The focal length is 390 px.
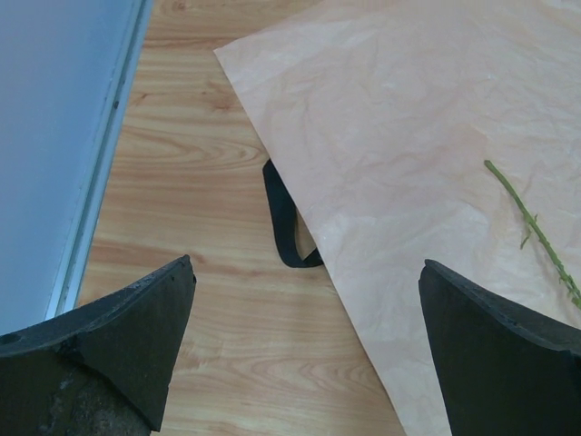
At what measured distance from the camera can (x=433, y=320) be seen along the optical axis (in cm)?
12.9

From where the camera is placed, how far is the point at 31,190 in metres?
0.39

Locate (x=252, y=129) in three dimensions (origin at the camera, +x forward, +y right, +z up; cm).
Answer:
(41.3, -3.9, 9.2)

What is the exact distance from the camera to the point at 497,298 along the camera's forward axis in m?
0.10

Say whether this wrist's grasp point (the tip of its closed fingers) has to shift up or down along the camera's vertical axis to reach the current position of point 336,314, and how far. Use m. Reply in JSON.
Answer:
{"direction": "down", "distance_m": 0.068}

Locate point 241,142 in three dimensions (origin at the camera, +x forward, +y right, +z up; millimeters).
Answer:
(410, -51, 78)

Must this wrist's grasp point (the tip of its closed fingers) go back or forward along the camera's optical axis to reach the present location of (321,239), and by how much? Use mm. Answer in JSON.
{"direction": "forward", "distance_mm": 196}

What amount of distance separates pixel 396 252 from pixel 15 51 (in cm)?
38.2

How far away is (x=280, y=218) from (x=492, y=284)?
20.1cm

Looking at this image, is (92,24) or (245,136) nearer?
(245,136)

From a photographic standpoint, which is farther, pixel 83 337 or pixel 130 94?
pixel 130 94

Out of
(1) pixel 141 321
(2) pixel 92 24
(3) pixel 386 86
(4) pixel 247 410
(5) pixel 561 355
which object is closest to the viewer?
(5) pixel 561 355

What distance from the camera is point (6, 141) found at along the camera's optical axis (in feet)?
1.17

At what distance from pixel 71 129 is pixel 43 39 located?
0.09 m

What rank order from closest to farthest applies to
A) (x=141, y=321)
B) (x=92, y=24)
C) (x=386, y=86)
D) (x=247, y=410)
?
(x=141, y=321) → (x=247, y=410) → (x=386, y=86) → (x=92, y=24)

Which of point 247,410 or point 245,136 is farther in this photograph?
point 245,136

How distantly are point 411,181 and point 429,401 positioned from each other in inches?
7.64

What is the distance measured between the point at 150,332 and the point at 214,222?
0.28 m

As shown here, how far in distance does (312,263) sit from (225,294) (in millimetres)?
86

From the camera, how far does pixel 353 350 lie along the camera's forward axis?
1.117 feet

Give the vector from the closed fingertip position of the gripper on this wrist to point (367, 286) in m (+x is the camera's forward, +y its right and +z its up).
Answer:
(0.200, 0.063, -0.043)

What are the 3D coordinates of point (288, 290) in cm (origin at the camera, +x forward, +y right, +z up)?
(36.2, -0.2, -6.7)

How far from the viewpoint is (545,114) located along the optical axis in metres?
0.38

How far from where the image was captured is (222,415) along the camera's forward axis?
339 mm

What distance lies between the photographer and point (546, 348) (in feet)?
0.23

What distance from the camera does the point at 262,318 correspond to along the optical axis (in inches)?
14.08

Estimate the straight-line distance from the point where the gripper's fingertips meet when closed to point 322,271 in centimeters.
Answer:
21.7
